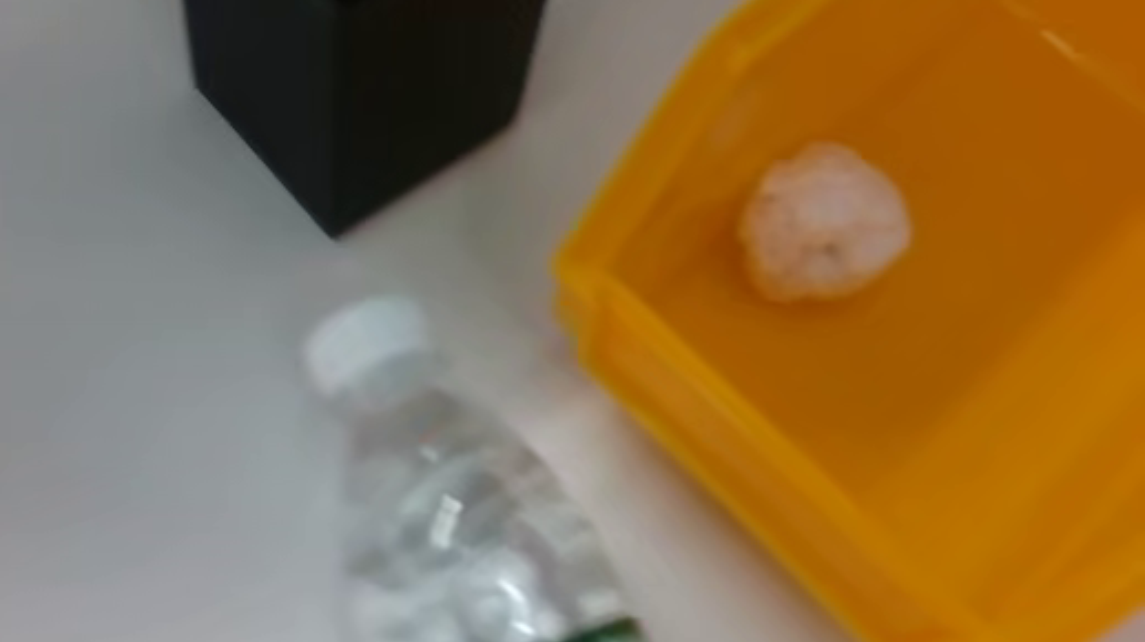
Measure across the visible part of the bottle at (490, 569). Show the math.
Actual span: about 5.8 cm
Opposite edges: (357, 633), (587, 524)
Span in pixels = sqrt((587 - 357)^2 + (633 - 524)^2) = 255 px
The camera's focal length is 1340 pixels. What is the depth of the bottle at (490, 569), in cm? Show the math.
Depth = focal length * actual span / span in pixels = 1340 * 5.8 / 255 = 30.5 cm
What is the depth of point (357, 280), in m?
0.376
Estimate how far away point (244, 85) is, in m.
0.362
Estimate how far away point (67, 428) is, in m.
0.348
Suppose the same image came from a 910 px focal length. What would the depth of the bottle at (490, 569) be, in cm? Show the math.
Depth = focal length * actual span / span in pixels = 910 * 5.8 / 255 = 20.7 cm
